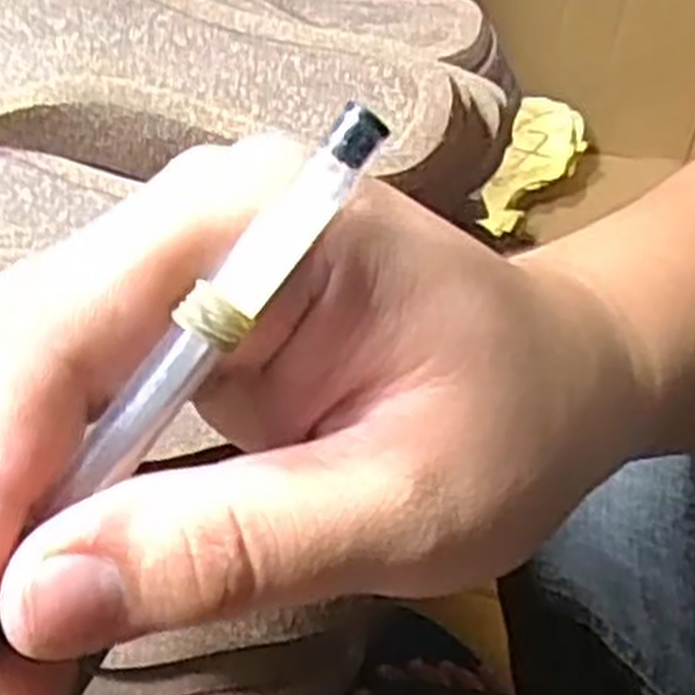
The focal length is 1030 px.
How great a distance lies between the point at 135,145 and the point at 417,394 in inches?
8.26

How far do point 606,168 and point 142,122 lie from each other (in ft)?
3.429

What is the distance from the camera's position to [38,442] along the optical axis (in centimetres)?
14.8

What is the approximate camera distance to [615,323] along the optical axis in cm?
23.1

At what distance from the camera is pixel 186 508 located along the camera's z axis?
151 millimetres

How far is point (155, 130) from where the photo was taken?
0.347 m

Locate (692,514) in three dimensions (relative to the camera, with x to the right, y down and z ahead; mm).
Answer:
(123, 60, 387)

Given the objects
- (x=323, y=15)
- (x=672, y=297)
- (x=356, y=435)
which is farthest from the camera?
(x=323, y=15)

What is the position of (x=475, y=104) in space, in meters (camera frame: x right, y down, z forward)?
(0.044, -0.086, 0.369)

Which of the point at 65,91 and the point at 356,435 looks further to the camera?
the point at 65,91

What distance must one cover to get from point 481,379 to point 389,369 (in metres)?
0.016

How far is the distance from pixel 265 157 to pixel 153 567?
74mm

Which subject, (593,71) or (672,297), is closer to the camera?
(672,297)

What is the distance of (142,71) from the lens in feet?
1.140

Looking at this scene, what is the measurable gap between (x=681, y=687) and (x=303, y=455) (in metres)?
0.290

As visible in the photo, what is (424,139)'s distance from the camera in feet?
1.093

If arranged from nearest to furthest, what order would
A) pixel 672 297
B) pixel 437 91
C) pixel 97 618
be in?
pixel 97 618, pixel 672 297, pixel 437 91

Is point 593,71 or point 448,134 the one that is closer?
point 448,134

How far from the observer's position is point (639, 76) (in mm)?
1242

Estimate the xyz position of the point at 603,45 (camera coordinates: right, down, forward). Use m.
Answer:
(0.289, -0.346, 1.207)

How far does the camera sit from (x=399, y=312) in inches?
6.80

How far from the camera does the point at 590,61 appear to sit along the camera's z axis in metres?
1.225

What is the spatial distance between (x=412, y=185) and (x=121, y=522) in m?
0.214
